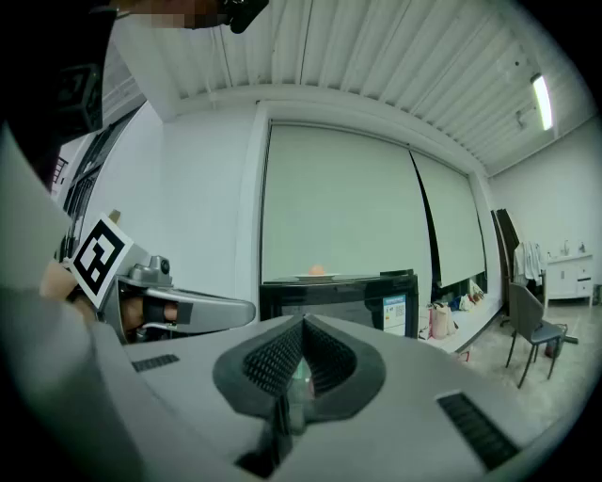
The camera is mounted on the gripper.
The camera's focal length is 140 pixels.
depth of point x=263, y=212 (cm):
110.0
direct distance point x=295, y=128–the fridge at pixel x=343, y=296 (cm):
174.2
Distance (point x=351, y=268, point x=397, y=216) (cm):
76.4
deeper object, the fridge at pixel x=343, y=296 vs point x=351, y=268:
point x=351, y=268
